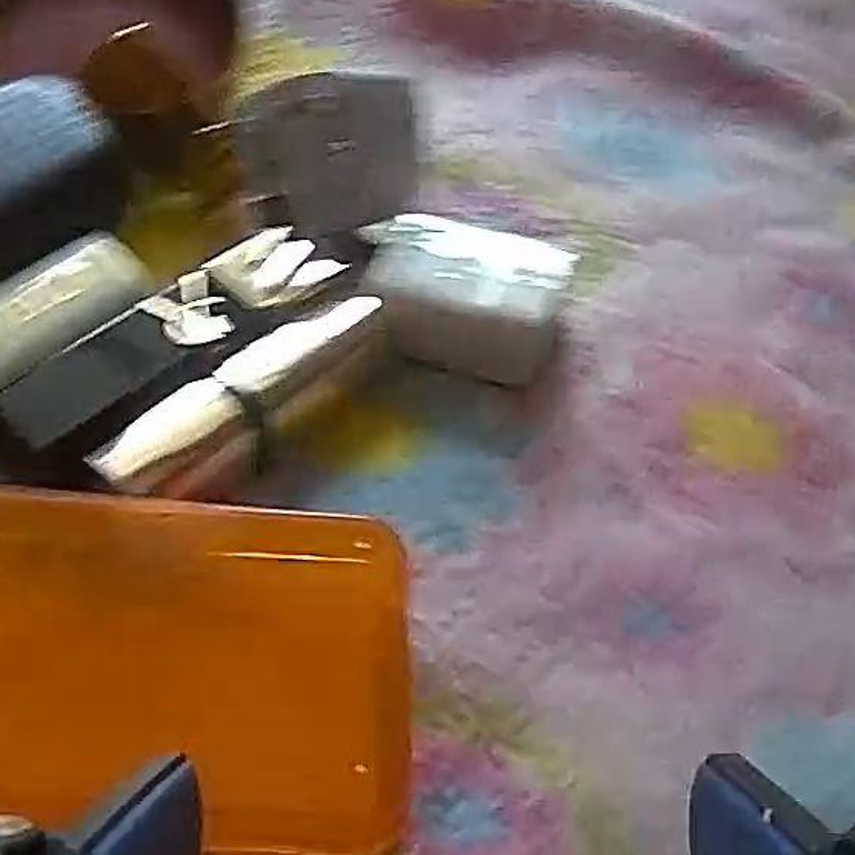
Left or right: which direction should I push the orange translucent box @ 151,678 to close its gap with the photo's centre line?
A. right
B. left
A

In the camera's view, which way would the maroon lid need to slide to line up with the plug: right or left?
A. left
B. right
B

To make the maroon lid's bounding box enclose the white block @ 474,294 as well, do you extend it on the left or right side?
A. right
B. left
A

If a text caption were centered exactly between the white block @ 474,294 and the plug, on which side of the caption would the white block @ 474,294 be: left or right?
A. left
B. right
B

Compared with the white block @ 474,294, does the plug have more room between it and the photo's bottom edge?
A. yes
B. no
A

